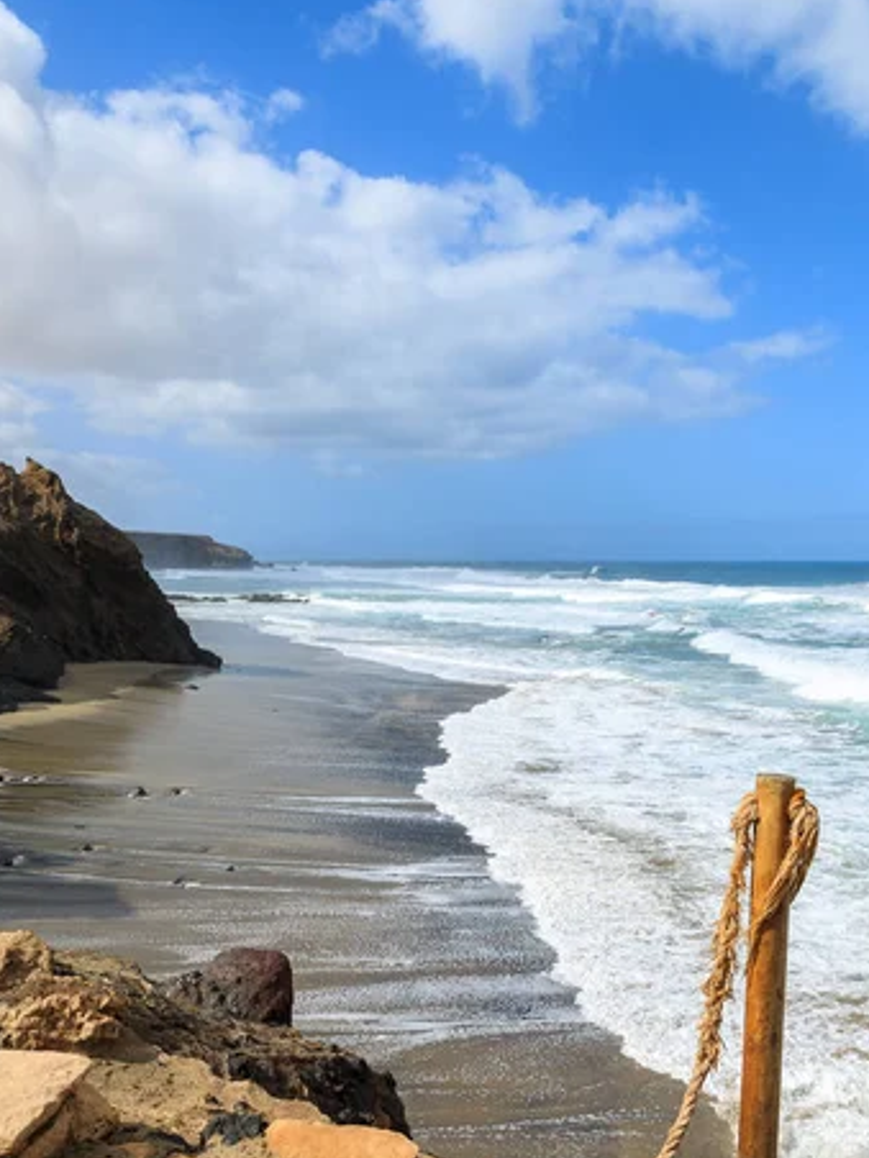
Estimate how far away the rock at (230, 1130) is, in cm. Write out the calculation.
Edge pixels: (201, 1133), (266, 1125)
Actual size ≈ 22.4 cm
Size in pixels = √((266 − 201)² + (1133 − 1125)²) = 65 px
Focal length ≈ 1060 px
Depth = focal length × actual size / size in pixels = 1060 × 22.4 / 65 = 365.3 cm
